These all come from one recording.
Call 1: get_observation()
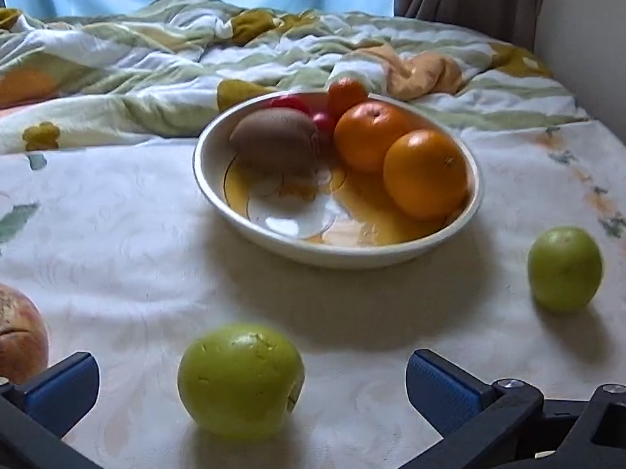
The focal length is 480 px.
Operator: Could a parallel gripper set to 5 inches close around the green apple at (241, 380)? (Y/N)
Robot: Y
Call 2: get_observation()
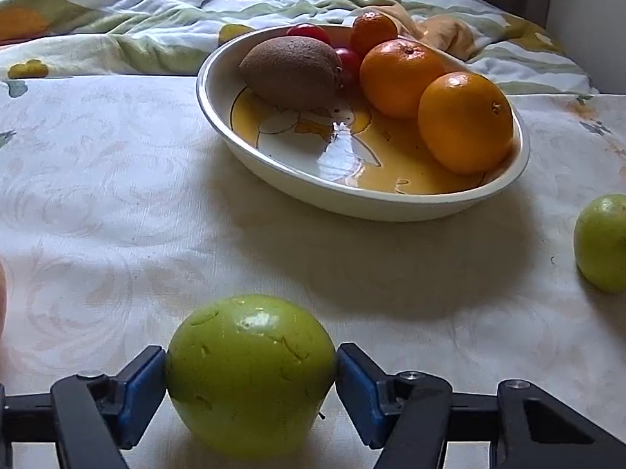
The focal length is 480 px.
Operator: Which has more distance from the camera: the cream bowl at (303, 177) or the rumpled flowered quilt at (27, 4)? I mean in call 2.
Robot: rumpled flowered quilt
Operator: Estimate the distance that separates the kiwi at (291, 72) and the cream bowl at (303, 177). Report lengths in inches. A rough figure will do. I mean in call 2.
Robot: 4
